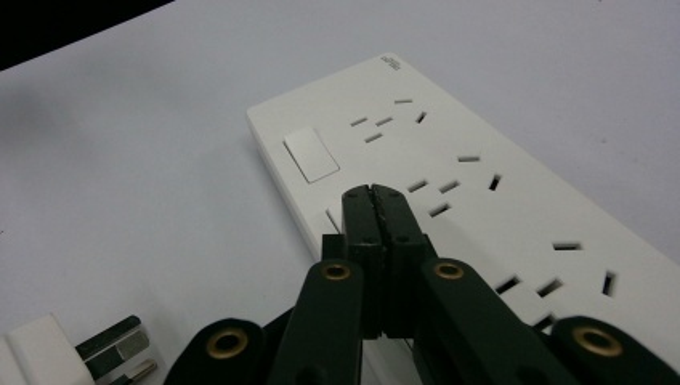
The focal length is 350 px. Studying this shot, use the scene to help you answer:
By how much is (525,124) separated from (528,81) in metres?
0.038

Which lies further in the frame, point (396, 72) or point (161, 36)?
point (161, 36)

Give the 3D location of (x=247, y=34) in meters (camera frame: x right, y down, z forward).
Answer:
(-0.072, -0.125, 0.274)

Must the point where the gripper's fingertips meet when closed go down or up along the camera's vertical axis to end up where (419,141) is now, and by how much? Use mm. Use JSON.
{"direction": "up", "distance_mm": 27}

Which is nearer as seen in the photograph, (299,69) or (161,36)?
(299,69)

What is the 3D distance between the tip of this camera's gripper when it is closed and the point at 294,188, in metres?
0.034

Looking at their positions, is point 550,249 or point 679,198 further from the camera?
point 679,198

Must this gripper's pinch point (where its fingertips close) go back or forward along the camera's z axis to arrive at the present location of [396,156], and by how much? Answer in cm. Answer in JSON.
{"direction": "forward", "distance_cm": 2.3}

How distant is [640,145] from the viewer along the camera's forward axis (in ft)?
0.502

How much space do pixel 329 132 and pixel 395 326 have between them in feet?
0.304

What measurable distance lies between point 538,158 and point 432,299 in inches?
4.85

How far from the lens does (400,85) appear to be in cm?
16.4

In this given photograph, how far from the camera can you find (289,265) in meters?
0.138

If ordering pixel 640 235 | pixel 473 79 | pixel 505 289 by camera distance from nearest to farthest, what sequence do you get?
pixel 505 289, pixel 640 235, pixel 473 79

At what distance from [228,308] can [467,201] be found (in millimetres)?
95

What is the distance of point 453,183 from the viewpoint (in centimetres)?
12.4

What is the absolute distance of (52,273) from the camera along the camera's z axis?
15.1 cm

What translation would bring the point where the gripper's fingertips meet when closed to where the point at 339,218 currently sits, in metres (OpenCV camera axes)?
(-0.009, 0.001, -0.010)

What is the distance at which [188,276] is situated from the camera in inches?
5.56

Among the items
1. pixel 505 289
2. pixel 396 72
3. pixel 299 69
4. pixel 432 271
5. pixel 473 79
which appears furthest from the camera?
pixel 299 69

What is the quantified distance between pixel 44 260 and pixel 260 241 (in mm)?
101

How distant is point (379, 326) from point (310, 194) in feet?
0.204

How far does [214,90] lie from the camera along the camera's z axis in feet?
0.750

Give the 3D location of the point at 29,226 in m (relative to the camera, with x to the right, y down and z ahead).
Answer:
(-0.153, 0.017, 0.171)

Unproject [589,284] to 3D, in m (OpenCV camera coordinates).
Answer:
(0.068, 0.025, 0.095)

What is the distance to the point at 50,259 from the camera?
15.7 cm

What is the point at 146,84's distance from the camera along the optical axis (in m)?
0.247
